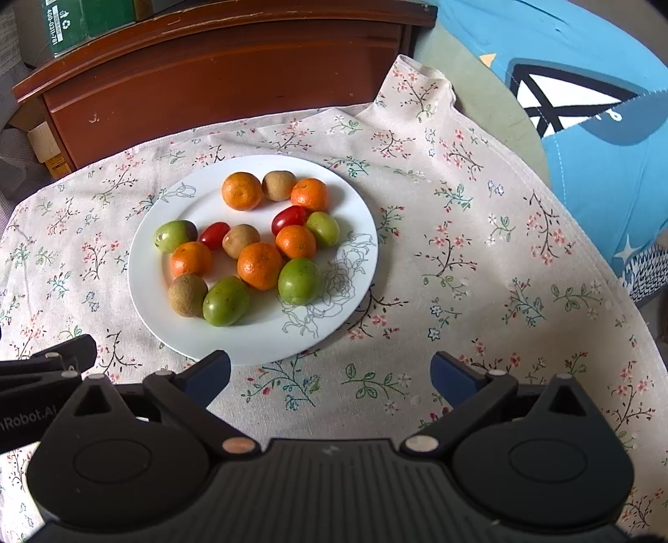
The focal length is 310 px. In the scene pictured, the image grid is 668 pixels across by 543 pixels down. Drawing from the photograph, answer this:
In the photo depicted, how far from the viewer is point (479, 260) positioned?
25.5cm

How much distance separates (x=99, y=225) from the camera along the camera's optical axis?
0.847 feet

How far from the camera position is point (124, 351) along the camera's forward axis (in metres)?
0.195

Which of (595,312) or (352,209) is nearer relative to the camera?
(595,312)

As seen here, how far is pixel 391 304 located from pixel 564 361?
0.523 feet

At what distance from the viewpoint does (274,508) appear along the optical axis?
40mm

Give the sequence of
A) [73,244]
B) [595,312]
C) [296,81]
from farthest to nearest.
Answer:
1. [296,81]
2. [73,244]
3. [595,312]

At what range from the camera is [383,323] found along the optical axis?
0.214 m

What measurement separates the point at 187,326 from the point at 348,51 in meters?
0.325

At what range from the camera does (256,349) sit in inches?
7.62

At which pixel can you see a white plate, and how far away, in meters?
(259, 338), 0.199 meters

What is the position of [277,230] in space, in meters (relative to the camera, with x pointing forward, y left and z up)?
(0.239, 0.040, 0.040)

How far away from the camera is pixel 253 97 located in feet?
1.010

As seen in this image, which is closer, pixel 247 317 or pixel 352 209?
pixel 247 317

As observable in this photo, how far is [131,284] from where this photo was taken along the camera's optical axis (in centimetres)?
20.7

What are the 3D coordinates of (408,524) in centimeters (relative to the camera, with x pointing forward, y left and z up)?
(3.6, -1.2, -3.8)

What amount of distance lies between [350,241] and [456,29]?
24.6cm

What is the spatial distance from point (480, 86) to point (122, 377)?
1.255ft
